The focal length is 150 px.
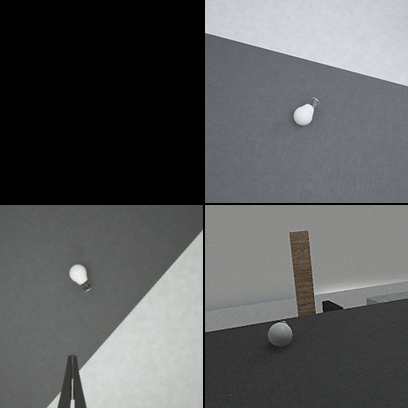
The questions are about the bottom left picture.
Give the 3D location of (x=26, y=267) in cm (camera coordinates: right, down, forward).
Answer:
(-22.1, -11.1, 40.5)

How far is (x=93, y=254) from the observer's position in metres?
0.445

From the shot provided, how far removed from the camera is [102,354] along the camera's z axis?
4.365 ft

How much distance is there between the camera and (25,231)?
39.7cm

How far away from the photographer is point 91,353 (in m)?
0.470

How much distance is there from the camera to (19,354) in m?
0.420

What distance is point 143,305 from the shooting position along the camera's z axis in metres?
1.372

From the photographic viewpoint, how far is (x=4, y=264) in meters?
0.390

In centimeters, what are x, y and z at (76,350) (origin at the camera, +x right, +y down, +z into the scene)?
(-8.2, 13.9, 45.9)

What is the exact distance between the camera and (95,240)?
1.455 ft

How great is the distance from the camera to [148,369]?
4.722ft
